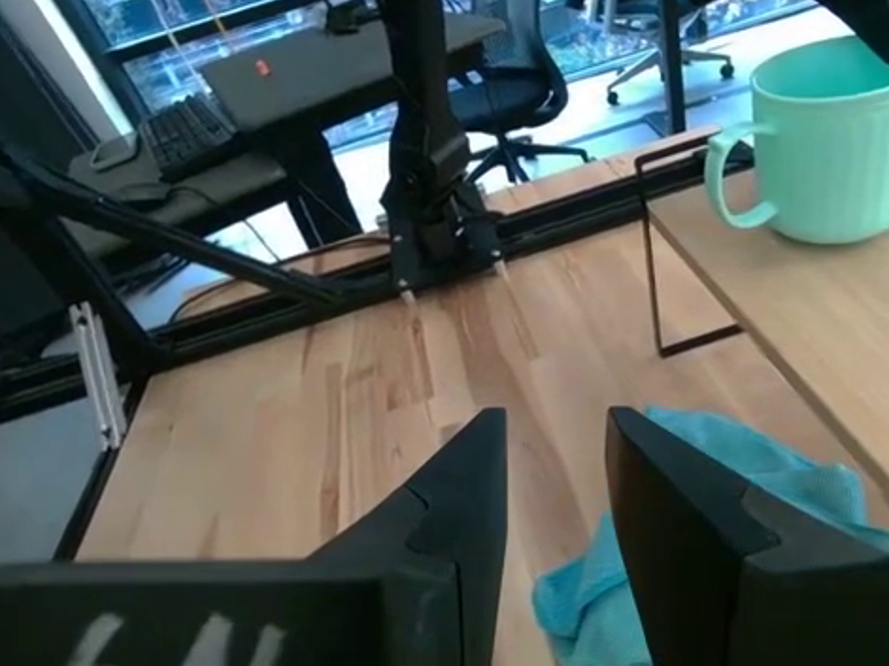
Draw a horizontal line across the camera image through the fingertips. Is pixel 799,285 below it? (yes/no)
No.
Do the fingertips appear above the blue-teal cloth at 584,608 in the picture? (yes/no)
Yes.
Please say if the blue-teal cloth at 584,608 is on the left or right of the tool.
Right.
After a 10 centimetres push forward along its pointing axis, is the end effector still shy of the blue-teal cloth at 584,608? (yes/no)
Yes.
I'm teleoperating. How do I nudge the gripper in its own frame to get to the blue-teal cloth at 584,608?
Right: 3.1 centimetres; down: 19.8 centimetres; forward: 15.7 centimetres.
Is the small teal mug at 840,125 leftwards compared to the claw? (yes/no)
No.
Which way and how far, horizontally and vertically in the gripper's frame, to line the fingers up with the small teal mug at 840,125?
Right: 15.1 centimetres; up: 4.5 centimetres.
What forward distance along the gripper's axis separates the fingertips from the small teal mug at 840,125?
About 21.5 centimetres.
